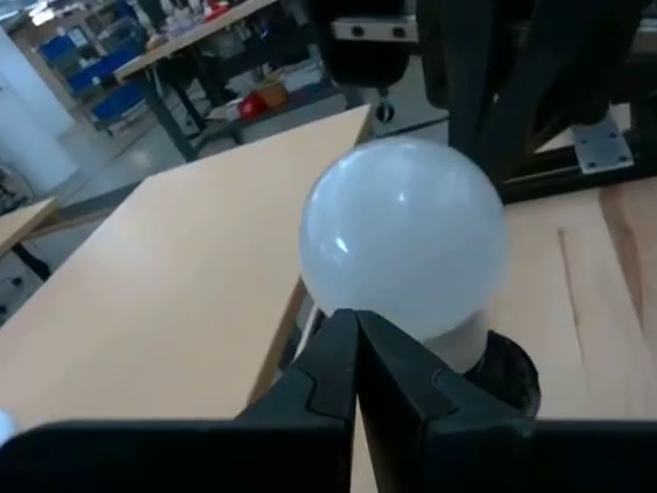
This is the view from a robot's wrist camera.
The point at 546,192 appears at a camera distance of 52.3 centimeters.
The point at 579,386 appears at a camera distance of 34.5 centimeters.
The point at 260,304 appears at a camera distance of 59.1 centimeters.
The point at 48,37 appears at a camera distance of 505.7 centimeters.
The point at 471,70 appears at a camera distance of 15.5 centimeters.
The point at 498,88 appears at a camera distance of 15.9 centimeters.
